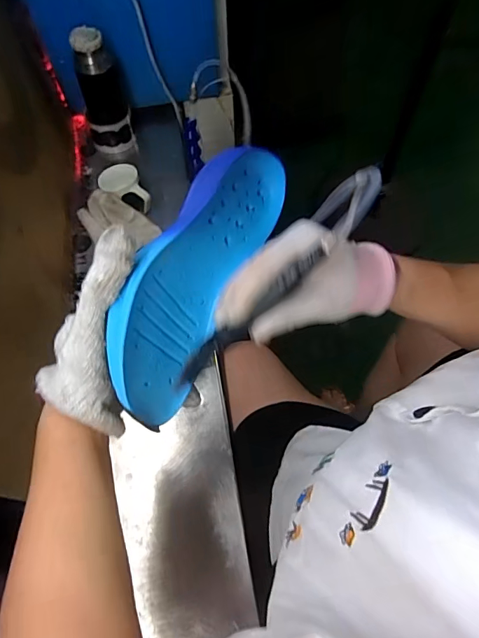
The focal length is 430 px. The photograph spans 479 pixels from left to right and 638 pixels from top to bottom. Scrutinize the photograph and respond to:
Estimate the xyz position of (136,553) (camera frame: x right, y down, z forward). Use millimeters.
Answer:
(-115, 262, 482)

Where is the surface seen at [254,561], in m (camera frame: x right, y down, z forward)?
(0.017, 0.272, 0.484)

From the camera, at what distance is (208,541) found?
50.1 cm

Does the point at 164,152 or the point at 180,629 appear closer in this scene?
the point at 180,629

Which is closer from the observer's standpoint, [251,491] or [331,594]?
[331,594]

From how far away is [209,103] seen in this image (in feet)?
2.758

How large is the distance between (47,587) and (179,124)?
837mm

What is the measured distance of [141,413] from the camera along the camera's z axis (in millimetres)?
307

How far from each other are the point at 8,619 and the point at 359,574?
19.1 cm

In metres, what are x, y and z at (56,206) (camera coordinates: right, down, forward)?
(-0.263, -0.162, 0.621)

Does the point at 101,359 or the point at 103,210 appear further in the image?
the point at 103,210

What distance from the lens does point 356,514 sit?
22.3cm

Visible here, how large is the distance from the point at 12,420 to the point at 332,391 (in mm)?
792

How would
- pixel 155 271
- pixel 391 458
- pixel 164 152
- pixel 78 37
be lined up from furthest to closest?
pixel 164 152
pixel 78 37
pixel 155 271
pixel 391 458

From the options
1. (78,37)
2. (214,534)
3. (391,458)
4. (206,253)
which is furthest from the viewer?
(78,37)

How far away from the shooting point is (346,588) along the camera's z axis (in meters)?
0.199

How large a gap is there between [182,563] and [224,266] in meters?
0.340

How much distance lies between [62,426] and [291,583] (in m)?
0.179

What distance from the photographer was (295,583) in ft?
0.736

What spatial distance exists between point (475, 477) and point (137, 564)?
42.0 centimetres

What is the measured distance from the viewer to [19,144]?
0.570 m

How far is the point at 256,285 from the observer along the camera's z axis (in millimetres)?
287

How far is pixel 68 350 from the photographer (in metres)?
0.299
